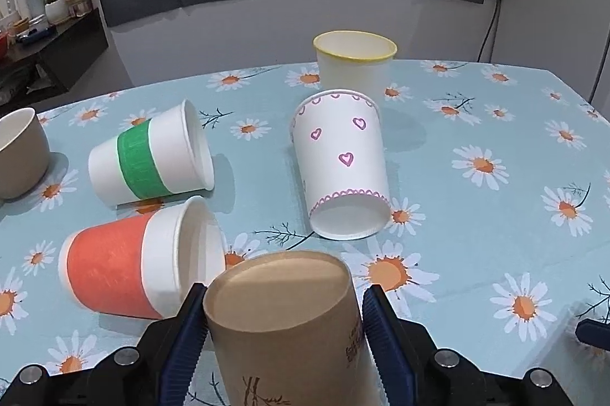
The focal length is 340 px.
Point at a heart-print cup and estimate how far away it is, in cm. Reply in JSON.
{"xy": [336, 134], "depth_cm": 21.8}
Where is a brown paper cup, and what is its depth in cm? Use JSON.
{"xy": [284, 314], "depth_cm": 9.5}
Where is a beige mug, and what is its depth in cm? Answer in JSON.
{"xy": [7, 159], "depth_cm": 25.1}
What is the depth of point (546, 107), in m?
0.365
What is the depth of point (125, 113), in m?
0.389
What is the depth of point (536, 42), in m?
0.691
